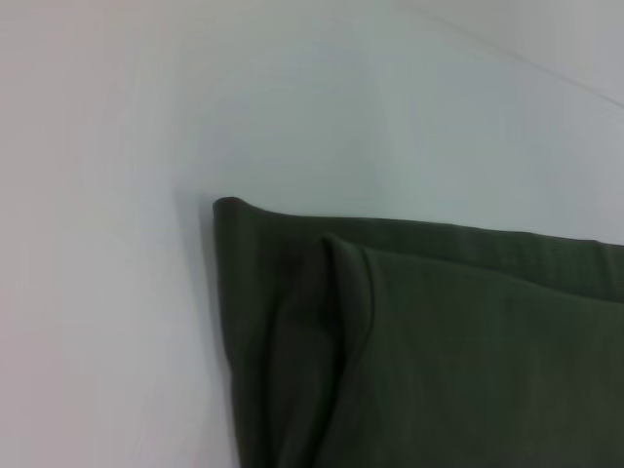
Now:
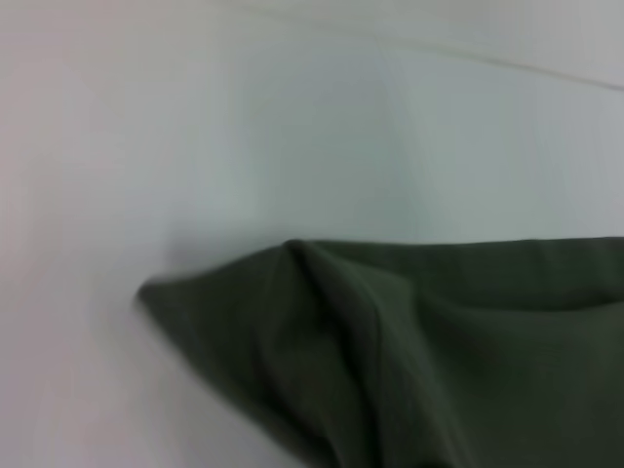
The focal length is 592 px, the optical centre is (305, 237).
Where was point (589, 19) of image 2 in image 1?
[587, 32]
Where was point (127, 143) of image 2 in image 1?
[109, 40]
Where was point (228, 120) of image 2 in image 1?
[227, 42]
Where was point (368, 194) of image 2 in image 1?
[370, 151]
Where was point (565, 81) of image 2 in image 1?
[564, 84]
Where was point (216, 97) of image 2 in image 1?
[216, 15]
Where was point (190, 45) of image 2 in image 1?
out of view
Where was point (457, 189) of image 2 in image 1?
[461, 165]
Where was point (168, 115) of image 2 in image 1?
[160, 21]
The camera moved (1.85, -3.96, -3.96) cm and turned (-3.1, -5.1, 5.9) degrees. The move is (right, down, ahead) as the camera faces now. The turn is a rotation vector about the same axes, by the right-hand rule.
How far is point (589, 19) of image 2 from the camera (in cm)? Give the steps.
Same point in image 1: (587, 32)
Lens distortion: small
Corrected for the turn = (587, 32) rotated by (3.1, 5.1, -5.9) degrees = (636, -48)
Shift in y = -48 - 19 = -67 px
Pixels from centre = -48 - 237 = -285 px
Depth = (focal length × move down - pixels from centre × move ahead) / shift = (592 × (-3.96) - (-285) × (-3.96)) / (-67) = (-2344.32 - 1128.6) / (-67) = -3472.92 / (-67) = 51.8 cm
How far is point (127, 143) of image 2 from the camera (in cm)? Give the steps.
Same point in image 1: (109, 40)
Lens distortion: small
Corrected for the turn = (109, 40) rotated by (3.1, 5.1, -5.9) degrees = (142, 28)
Shift in y = 28 - 143 = -115 px
Pixels from centre = 28 - 237 = -209 px
Depth = (focal length × move down - pixels from centre × move ahead) / shift = (592 × (-3.96) - (-209) × (-3.96)) / (-115) = (-2344.32 - 827.64) / (-115) = -3171.96 / (-115) = 27.6 cm
